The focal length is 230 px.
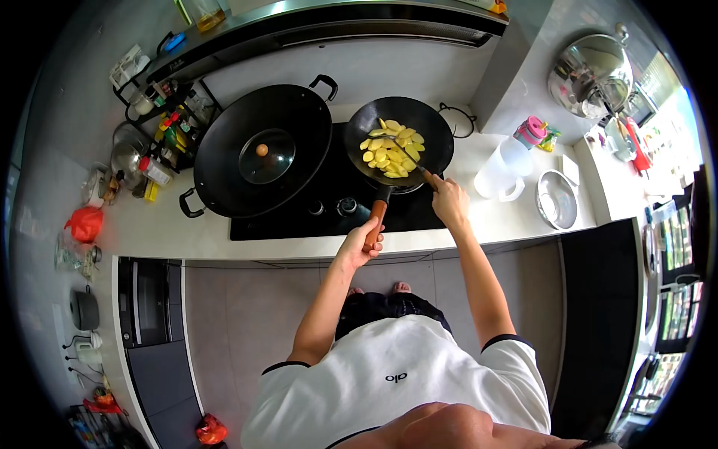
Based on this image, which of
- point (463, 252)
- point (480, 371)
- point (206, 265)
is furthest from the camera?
point (206, 265)

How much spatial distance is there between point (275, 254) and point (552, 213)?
104.0 cm

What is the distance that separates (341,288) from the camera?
0.452 meters

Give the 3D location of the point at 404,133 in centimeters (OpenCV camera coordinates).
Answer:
(14.6, -28.8, 69.4)

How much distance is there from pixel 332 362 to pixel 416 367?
0.110m

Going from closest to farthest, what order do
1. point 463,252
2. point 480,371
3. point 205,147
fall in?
point 480,371, point 463,252, point 205,147

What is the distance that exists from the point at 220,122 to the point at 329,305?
0.676 metres

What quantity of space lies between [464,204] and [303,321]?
407mm

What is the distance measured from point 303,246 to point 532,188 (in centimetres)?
90.7

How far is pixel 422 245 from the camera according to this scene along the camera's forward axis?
687mm

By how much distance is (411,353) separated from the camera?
272 mm

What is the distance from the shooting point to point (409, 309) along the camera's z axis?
0.526 meters

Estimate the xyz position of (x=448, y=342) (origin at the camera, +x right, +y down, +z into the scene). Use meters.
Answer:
(0.134, 0.180, 0.297)

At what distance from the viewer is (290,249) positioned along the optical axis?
2.386 feet

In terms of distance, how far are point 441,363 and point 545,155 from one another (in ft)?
3.352

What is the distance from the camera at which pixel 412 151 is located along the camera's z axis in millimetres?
687

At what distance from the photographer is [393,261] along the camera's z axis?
1.409 m

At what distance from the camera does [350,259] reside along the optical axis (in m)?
0.456

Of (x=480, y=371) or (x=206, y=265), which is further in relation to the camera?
(x=206, y=265)

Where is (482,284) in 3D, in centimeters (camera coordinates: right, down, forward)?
(22.5, 11.2, 36.9)

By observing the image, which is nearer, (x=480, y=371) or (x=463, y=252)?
(x=480, y=371)

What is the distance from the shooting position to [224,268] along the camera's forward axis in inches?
54.17

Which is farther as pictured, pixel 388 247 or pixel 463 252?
pixel 388 247
